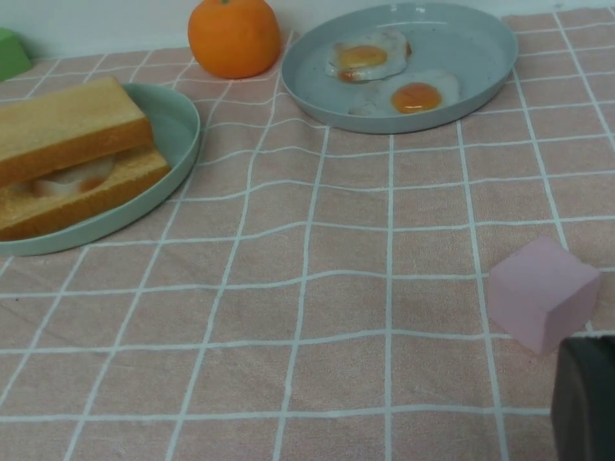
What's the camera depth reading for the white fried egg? The white fried egg sits about 37.5 cm away.
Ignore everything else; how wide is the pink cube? Around 4.9 cm across.
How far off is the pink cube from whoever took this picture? The pink cube sits about 25.1 cm away.
